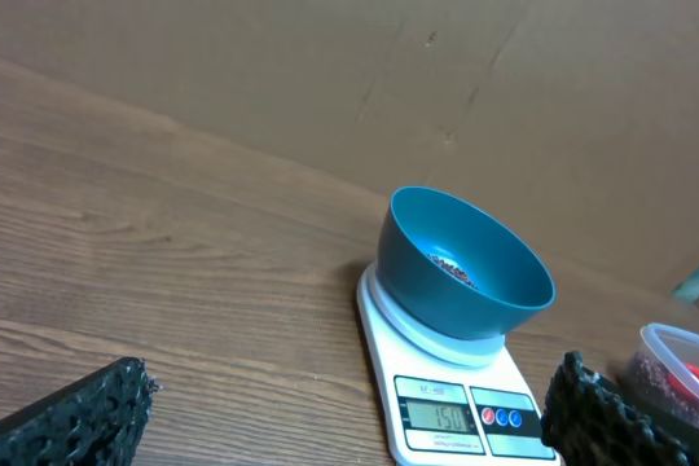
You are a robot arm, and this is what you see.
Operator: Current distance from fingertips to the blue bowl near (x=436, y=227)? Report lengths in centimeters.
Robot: About 37.2 cm
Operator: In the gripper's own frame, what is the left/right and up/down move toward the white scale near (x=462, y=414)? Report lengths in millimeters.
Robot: 82 mm to the right / 194 mm down
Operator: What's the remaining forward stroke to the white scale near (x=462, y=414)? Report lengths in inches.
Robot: About 6.2 in
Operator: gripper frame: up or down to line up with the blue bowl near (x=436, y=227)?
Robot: Down
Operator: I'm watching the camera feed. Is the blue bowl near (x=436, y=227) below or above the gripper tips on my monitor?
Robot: Above
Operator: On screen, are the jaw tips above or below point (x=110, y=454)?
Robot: Above
